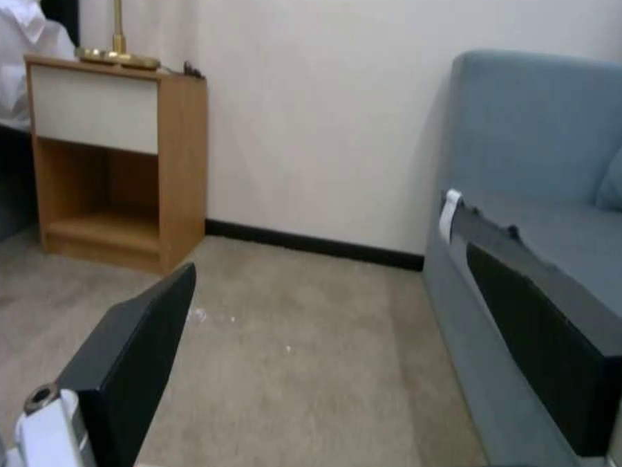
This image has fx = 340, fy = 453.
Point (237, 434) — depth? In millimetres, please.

About 597 mm

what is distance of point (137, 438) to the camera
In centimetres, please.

About 8.3 cm

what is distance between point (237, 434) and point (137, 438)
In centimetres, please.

About 56.8 cm

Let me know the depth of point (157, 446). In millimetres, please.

About 558 mm

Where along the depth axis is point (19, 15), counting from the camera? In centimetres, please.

About 96.8 cm

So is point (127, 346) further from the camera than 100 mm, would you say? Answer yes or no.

No

